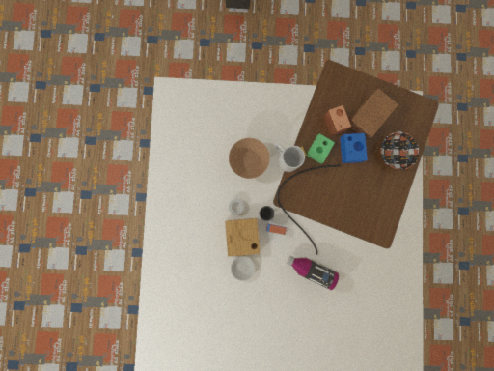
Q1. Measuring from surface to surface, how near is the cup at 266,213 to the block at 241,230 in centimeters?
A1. 1.0

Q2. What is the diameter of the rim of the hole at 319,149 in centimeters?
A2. 2.3

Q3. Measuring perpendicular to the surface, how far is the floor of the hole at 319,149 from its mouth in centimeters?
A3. 1.7

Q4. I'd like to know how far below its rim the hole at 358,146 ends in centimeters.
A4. 1.8

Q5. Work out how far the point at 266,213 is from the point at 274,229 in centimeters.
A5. 6.2

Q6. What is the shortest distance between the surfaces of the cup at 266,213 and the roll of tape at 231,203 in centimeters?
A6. 5.1

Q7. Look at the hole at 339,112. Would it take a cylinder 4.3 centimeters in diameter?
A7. no

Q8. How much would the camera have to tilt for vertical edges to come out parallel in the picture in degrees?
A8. 86

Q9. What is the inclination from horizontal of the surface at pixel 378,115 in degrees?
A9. 0

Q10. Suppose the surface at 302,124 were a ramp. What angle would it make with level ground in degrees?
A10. 1

